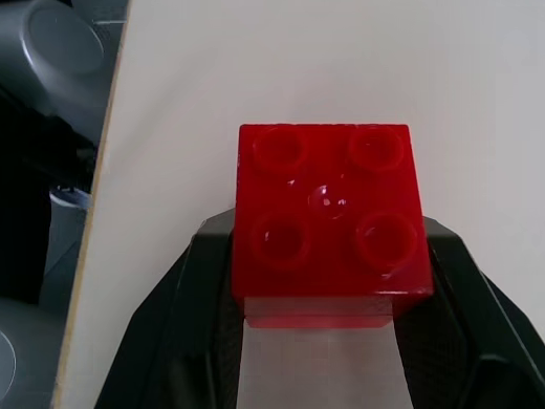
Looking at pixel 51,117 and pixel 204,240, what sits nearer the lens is pixel 204,240.
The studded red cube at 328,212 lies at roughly 7.0 cm from the camera.
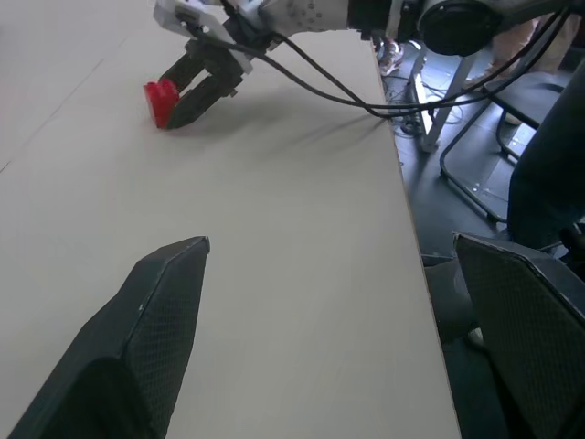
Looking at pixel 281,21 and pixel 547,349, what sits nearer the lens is pixel 547,349.
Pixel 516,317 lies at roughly 7.3 cm from the camera.
